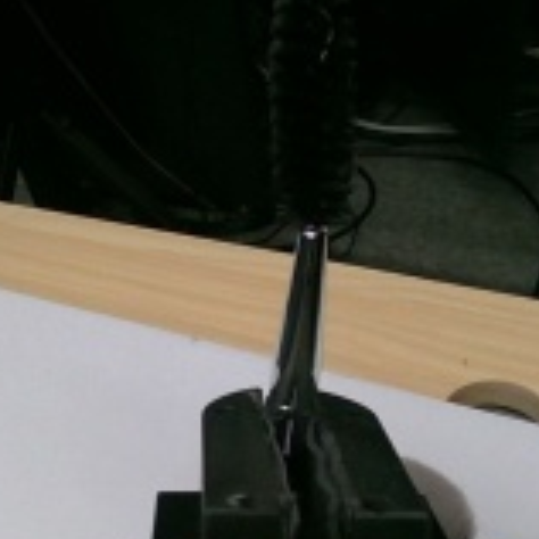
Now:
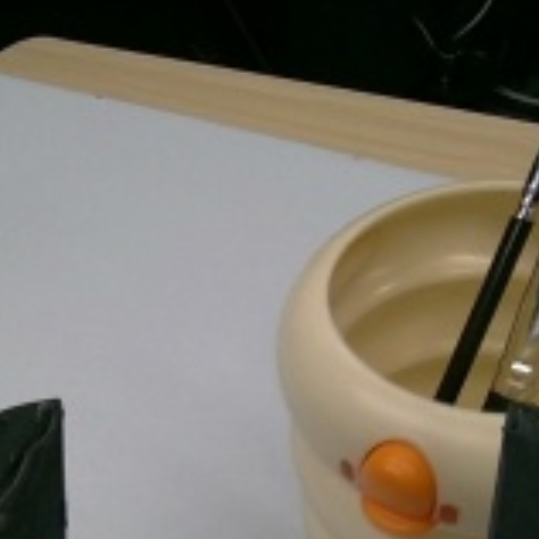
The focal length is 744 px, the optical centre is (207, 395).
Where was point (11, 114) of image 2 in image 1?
out of view
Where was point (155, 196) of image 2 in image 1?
out of view
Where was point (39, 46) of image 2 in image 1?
out of view
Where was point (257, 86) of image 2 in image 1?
[91, 234]
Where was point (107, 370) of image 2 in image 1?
out of view
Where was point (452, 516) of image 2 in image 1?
out of view
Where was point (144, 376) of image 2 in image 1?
out of view
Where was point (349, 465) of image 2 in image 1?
out of view
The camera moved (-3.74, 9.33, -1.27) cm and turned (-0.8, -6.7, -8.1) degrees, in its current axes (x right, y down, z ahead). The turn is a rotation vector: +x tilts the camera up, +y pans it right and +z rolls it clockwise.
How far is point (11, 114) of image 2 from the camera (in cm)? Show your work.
Match in image 1: out of view, so can't triangulate
Estimated depth ≈ 50.5 cm
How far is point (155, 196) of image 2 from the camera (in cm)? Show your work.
Match in image 1: out of view, so can't triangulate
Estimated depth ≈ 40.0 cm
